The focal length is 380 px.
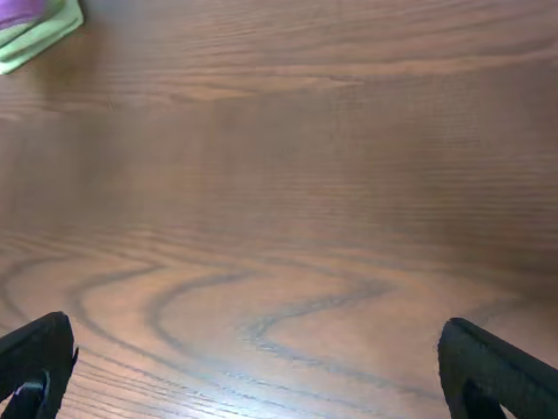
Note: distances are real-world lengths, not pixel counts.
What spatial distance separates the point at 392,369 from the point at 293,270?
0.097 meters

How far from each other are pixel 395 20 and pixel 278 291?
0.889 feet

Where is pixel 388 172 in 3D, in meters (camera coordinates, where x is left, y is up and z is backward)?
(-0.086, 0.029, -0.305)

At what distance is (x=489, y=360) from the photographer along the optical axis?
7.9 centimetres

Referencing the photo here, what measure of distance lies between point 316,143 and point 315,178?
3.4 cm

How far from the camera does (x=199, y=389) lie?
0.287 meters

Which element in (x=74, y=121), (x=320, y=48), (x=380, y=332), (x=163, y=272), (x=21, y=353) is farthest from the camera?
(x=74, y=121)

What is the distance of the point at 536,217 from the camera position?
0.263 meters

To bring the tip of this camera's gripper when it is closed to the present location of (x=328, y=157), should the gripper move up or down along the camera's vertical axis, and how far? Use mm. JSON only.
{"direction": "up", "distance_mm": 79}

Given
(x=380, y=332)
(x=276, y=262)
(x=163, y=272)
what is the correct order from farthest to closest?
(x=163, y=272) > (x=276, y=262) > (x=380, y=332)

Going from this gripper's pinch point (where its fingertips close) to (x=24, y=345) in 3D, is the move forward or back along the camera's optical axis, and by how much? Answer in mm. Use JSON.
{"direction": "back", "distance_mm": 22}

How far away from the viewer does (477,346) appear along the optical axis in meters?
0.083

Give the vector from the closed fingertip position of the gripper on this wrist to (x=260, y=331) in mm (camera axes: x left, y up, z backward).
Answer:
(7, -59, -194)

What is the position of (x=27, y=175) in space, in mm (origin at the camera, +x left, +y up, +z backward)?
(310, 42, -440)

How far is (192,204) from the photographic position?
0.351m

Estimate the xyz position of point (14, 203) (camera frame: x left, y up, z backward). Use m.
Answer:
(0.318, 0.008, -0.430)

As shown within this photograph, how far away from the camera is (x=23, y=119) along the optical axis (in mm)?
485

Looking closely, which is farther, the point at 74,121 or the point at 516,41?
the point at 74,121

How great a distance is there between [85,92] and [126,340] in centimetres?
32.1

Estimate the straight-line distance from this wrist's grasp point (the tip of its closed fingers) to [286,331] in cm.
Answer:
19.7

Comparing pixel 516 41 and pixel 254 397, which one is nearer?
pixel 254 397

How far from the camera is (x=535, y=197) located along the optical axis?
0.267 m

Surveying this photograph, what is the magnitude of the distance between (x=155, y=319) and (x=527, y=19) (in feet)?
1.301

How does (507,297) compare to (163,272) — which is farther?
(163,272)

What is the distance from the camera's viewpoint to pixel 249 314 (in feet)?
0.972

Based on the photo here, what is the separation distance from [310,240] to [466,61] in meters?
0.197

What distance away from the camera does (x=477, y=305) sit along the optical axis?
254mm
